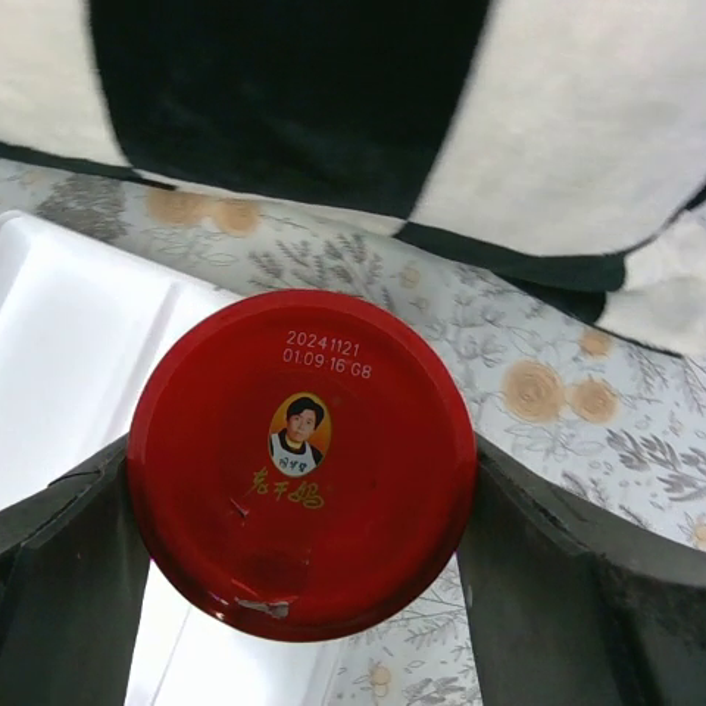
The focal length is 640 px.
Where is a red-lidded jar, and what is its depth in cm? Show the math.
Location: (303, 434)
Endpoints: (302, 291), (302, 640)
Span in the image = 640 − 291 = 349 px
True span ≈ 6.4 cm
Depth = focal length × true span ÷ span in the image = 640 × 6.4 ÷ 349 = 11.7 cm
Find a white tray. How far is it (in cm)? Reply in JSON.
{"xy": [74, 312], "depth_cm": 39.8}
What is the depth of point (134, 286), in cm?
40.4
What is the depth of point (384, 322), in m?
0.123
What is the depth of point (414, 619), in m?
0.375
